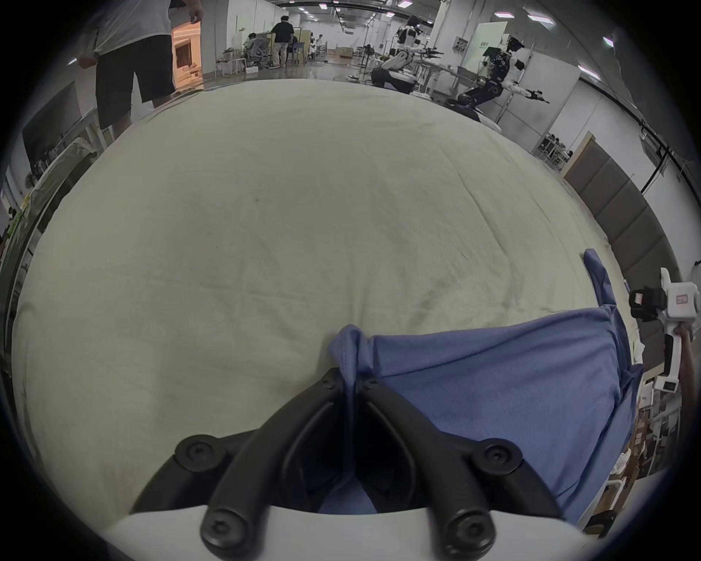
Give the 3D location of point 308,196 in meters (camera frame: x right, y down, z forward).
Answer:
(-0.033, -0.067, 0.153)

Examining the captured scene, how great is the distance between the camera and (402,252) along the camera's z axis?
139 millimetres

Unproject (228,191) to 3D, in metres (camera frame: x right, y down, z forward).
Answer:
(-0.103, -0.076, 0.145)

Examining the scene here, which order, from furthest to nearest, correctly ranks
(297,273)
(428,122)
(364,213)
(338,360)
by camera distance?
1. (428,122)
2. (364,213)
3. (297,273)
4. (338,360)

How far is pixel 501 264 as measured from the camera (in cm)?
15.6

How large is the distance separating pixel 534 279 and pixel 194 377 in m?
0.285

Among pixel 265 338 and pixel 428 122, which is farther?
pixel 428 122

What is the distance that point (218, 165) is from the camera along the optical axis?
0.532 ft

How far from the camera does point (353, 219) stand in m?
0.147

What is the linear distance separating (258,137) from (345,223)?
0.593 feet

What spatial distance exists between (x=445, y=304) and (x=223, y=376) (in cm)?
13.6

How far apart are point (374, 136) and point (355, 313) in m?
0.249

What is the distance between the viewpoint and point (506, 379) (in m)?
0.123

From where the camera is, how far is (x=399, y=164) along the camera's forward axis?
0.203 m

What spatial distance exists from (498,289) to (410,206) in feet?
0.333

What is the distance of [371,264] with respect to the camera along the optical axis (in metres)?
0.130

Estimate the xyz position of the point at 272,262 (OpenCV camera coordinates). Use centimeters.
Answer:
(-4.7, -1.1, 11.9)

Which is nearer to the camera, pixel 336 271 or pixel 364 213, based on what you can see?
pixel 336 271

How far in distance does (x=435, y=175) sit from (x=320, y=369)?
230mm

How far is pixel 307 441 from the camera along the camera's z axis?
0.203 ft

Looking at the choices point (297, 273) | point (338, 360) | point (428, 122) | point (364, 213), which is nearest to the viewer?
point (338, 360)

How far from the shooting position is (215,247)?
0.387ft

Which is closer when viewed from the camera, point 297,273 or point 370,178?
point 297,273
